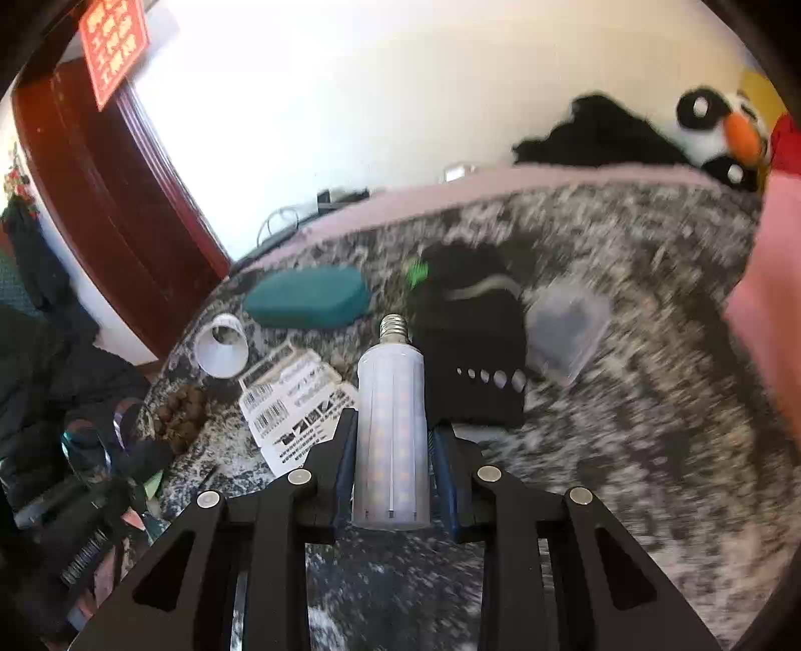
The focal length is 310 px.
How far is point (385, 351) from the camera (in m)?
0.117
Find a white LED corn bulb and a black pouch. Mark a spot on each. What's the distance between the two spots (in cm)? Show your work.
White LED corn bulb: pixel (391, 425), depth ≈ 10.1 cm
Black pouch: pixel (470, 360), depth ≈ 11.9 cm
Offset across the image ≈ 3.7 cm
Depth offset = 11.9 - 10.1 = 1.8 cm
Distance = √(offset across the image² + depth offset²) = √(3.7² + 1.8²) = 4.1 cm
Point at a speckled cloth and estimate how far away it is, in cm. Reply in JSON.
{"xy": [626, 450], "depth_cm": 12.3}
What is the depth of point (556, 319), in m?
0.197
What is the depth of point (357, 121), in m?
0.499
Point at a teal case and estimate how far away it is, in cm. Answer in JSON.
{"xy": [308, 298], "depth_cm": 27.8}
